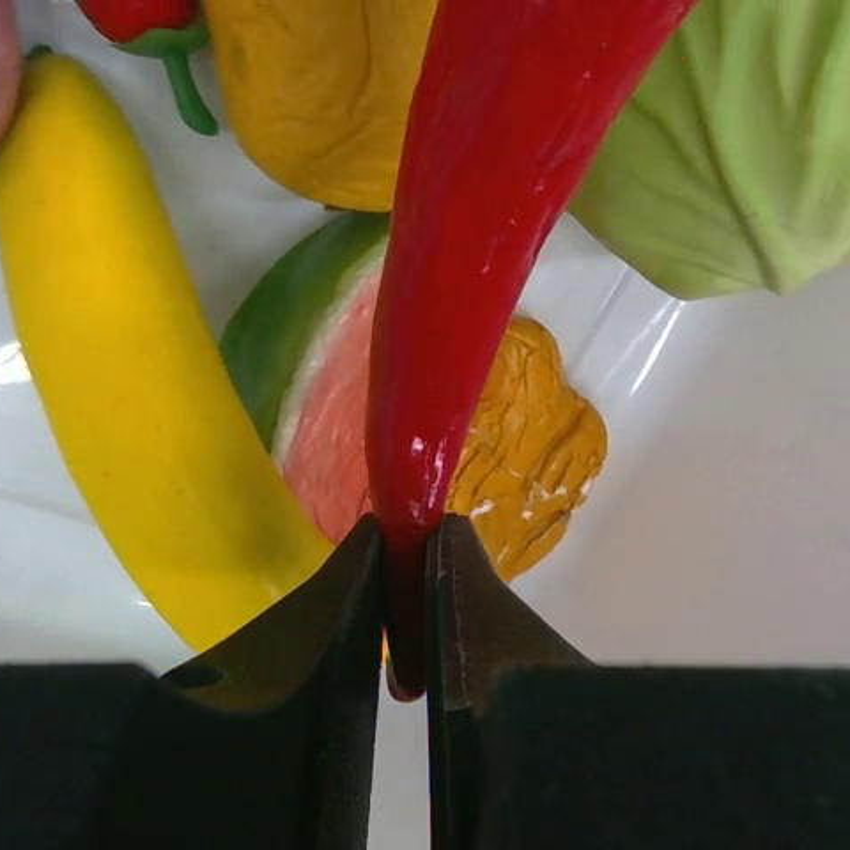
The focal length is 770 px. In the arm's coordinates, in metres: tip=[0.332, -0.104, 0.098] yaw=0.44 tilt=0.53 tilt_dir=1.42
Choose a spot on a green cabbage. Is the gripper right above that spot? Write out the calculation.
Green cabbage: pixel (787, 142)
Spot straight below the gripper: (361, 440)
Gap right in the image ≈ 0.065 m
Gap up in the image ≈ 0.071 m
Image right, in the arm's axes = (cos(yaw), sin(yaw)) = (cos(0.44), sin(0.44)) = (0.905, 0.426)
Image up, in the arm's axes = (-sin(yaw), cos(yaw)) = (-0.426, 0.905)
Move = gap right · image right + gap up · image up = 0.065 · (0.905, 0.426) + 0.071 · (-0.426, 0.905) = (0.029, 0.092) m
Goal = tip + move = (0.332, -0.104) + (0.029, 0.092) = (0.361, -0.012) m
Length of the move = √(0.029² + 0.092²) = 0.096 m
Lined up (within 0.02 m)? 0.096 ≥ 0.02, so no
